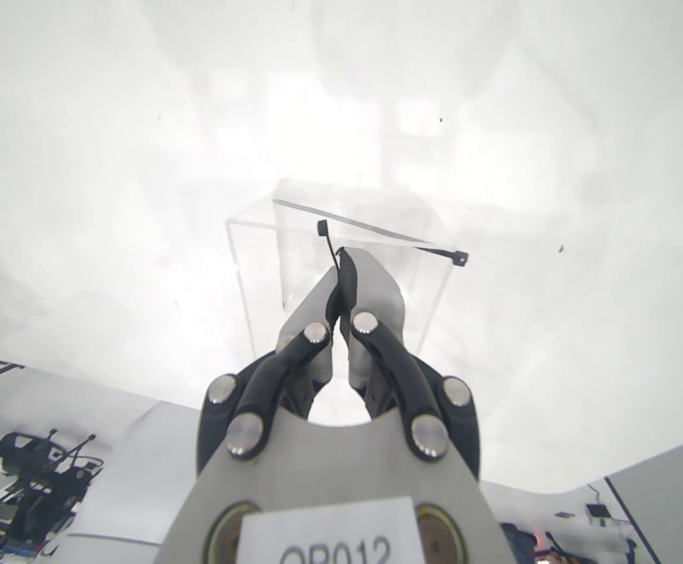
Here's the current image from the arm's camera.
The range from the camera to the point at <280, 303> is 17.3 cm.
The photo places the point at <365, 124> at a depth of 10.7 cm.
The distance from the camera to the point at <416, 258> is 14.0 cm.
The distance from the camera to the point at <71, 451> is 266.1 cm.
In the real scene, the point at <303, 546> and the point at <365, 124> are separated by 13.3 cm, point to point.
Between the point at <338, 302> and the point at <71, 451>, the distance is 455.8 cm.
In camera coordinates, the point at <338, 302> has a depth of 10.8 cm.
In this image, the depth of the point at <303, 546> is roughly 4.3 cm.
